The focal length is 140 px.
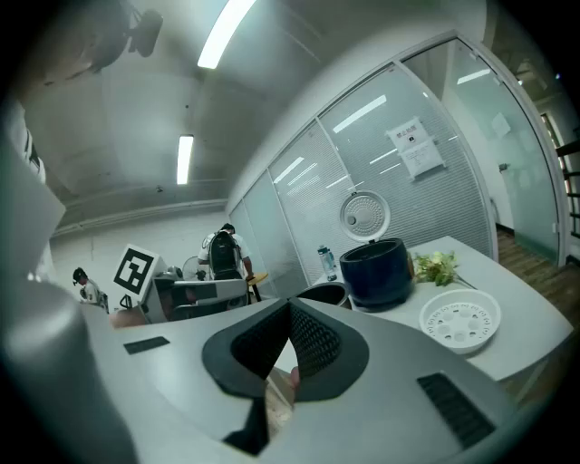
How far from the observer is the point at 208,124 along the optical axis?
197.4 centimetres

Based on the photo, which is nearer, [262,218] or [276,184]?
[276,184]

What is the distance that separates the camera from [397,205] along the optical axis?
1035 mm

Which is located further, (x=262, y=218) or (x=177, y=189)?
(x=177, y=189)

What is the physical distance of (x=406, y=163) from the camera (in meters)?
0.889

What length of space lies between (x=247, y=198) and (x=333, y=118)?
2.173 metres

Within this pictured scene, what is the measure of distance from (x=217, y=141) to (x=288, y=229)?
244.5 centimetres

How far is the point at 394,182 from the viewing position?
3.312 ft

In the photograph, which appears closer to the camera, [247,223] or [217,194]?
[247,223]

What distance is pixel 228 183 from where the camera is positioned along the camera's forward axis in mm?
3312

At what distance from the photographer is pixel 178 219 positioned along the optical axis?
10.163 feet

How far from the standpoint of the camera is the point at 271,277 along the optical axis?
276.5 centimetres

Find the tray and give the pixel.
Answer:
(459,318)

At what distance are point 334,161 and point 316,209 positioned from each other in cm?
60.5

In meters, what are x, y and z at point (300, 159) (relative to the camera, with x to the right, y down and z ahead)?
(0.165, -0.944, 1.693)

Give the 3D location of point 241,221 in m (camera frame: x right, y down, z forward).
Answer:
(-1.136, -0.229, 3.243)

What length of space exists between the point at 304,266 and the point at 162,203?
12.498 ft

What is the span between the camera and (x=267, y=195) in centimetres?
231.8
